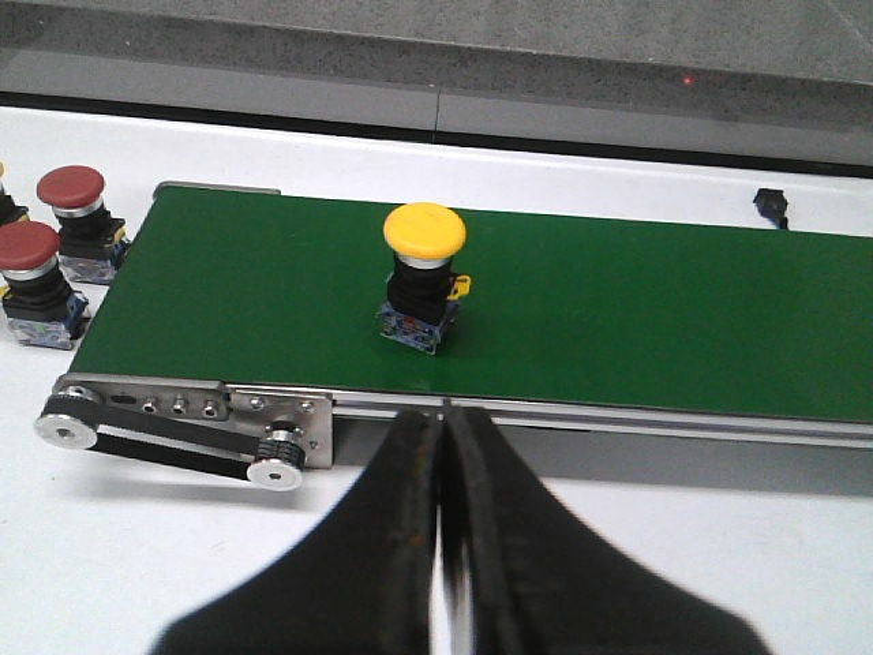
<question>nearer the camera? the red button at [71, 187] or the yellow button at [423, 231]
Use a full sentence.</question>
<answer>In the comparison between the red button at [71, 187] and the yellow button at [423, 231], the closer to the camera is the yellow button.</answer>
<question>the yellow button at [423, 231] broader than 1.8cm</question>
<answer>yes</answer>
